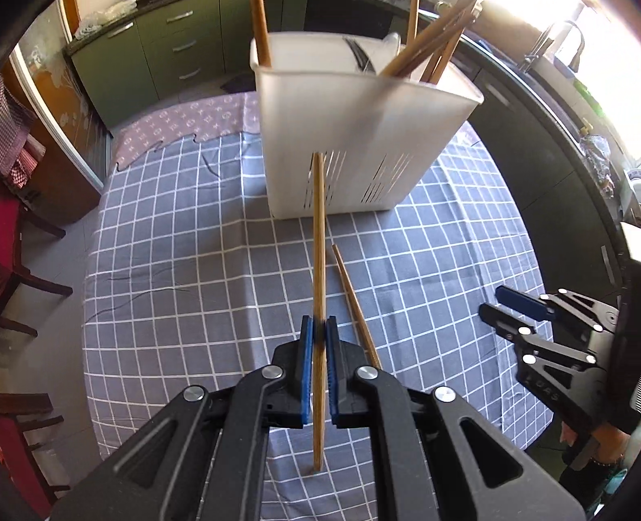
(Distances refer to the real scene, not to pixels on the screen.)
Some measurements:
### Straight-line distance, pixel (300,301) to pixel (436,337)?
Around 13.7 cm, point to point.

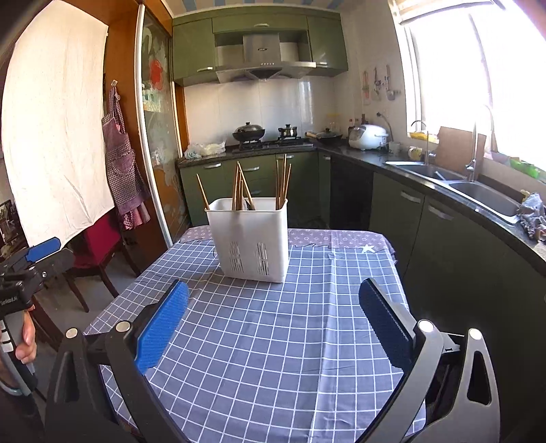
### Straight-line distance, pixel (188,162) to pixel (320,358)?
Around 181.9 cm, point to point.

